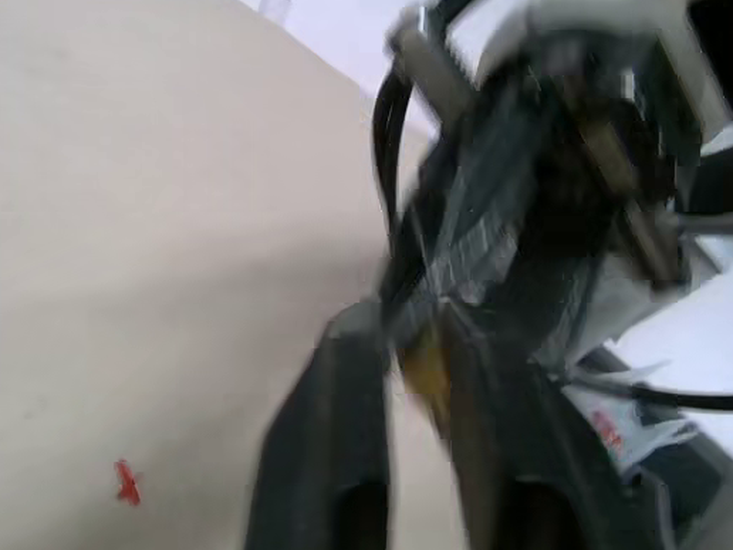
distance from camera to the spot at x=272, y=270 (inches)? 11.4 inches
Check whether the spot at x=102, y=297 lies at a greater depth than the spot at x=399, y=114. Yes
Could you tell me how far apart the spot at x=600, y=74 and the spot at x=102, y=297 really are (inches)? 7.2 inches
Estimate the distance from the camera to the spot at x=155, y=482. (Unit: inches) 6.7 inches
